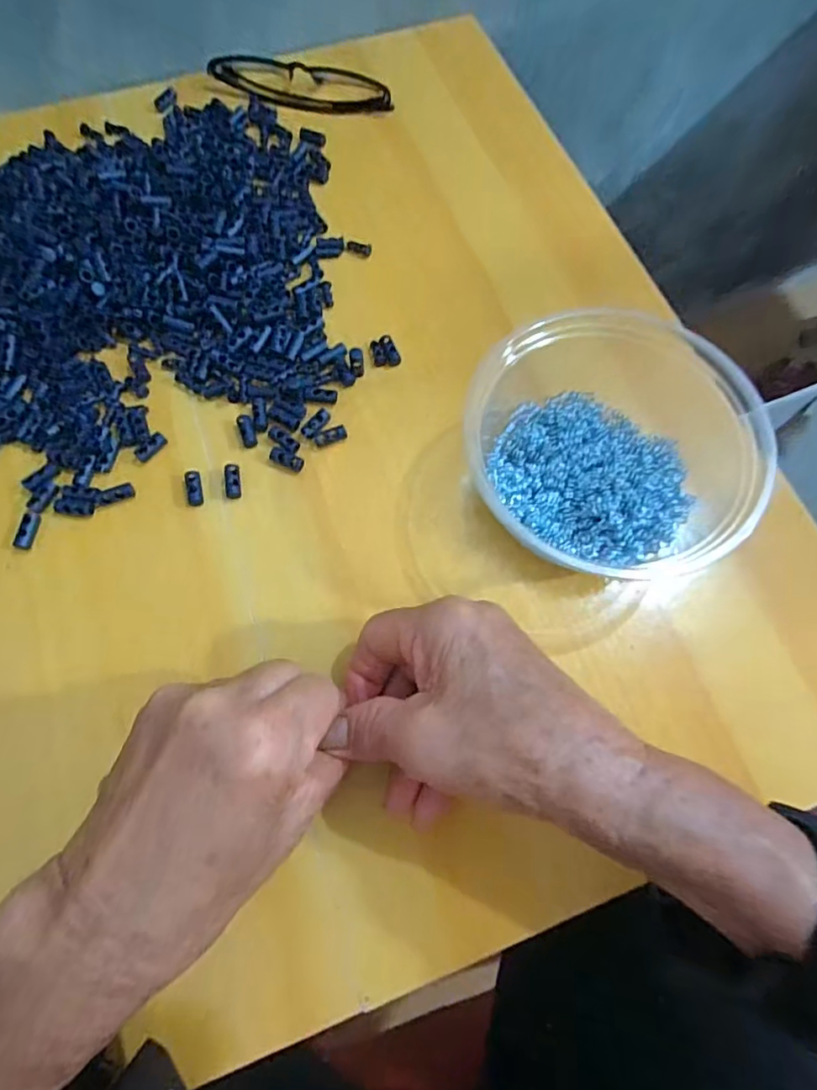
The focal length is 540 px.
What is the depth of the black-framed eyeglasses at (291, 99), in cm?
40.2
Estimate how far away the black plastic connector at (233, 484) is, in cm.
29.5
